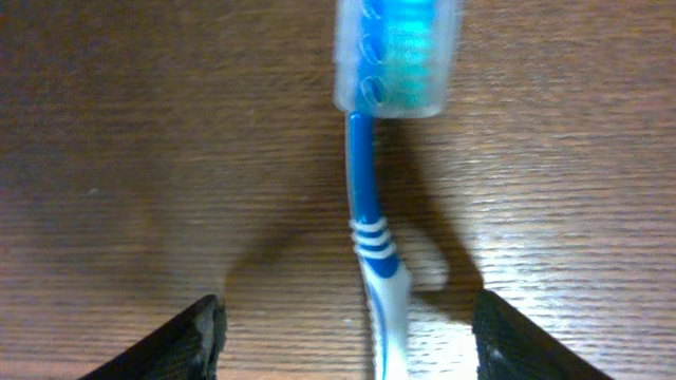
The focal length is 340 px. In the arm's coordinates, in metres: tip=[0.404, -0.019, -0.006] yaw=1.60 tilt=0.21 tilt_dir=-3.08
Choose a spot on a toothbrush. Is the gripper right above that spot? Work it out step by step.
Toothbrush: pixel (395, 33)
Going straight down, the gripper lands at: (334, 307)
Gap right in the image ≈ 0.013 m
Gap up in the image ≈ 0.072 m
Image right, in the arm's axes = (cos(yaw), sin(yaw)) = (cos(1.60), sin(1.60)) = (-0.029, 1.000)
Image up, in the arm's axes = (-sin(yaw), cos(yaw)) = (-1.000, -0.029)
Move = gap right × image right + gap up × image up = 0.013 × (-0.029, 1.000) + 0.072 × (-1.000, -0.029) = (-0.072, 0.011) m
Target = tip + move = (0.404, -0.019) + (-0.072, 0.011) = (0.332, -0.008) m
Distance to move = √((-0.072)² + 0.011²) = 0.073 m
Lined up (within 0.02 m)? 0.073 ≥ 0.02, so no
